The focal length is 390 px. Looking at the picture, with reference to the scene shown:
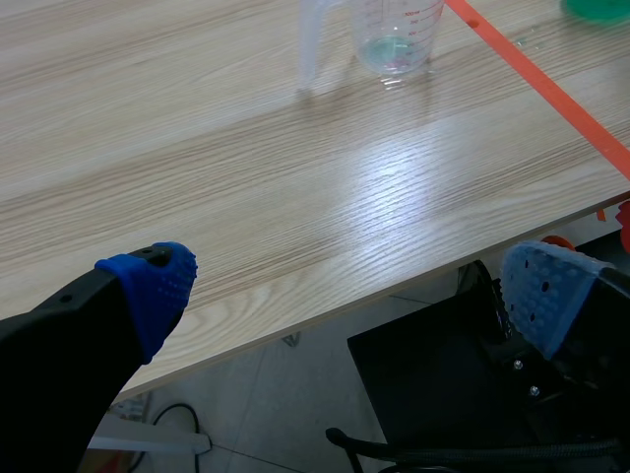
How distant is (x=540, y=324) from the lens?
9.5 centimetres

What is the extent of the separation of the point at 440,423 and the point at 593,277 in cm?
39.1

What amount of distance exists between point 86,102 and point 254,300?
289mm

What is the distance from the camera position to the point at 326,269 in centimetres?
27.1

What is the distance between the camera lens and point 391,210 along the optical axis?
0.947 ft

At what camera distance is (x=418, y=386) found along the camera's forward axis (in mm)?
438

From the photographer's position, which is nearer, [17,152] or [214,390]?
[17,152]

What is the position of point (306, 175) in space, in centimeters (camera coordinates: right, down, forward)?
(-0.9, -5.5, 31.2)

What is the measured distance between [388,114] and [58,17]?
0.433m

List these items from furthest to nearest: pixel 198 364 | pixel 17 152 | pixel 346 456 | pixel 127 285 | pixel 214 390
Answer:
1. pixel 214 390
2. pixel 346 456
3. pixel 17 152
4. pixel 198 364
5. pixel 127 285

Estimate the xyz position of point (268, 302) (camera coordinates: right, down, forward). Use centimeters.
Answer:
(-3.4, 3.9, 26.4)

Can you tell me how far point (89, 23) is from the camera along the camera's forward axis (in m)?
0.456

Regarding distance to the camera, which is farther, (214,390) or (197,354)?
(214,390)

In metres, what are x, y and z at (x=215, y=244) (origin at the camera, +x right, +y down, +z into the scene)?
(-0.077, 0.001, 0.290)

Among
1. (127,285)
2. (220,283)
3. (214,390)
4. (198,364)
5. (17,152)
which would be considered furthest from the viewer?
(214,390)

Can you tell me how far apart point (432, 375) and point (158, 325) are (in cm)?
40.6

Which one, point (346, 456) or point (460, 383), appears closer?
point (460, 383)

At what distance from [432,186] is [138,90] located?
1.001 feet

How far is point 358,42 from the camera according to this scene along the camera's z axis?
34.6 centimetres

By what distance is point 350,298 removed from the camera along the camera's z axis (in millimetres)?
259

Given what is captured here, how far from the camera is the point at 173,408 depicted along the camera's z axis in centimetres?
87.6

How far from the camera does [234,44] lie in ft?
1.332

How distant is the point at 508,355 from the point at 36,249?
1.539 feet
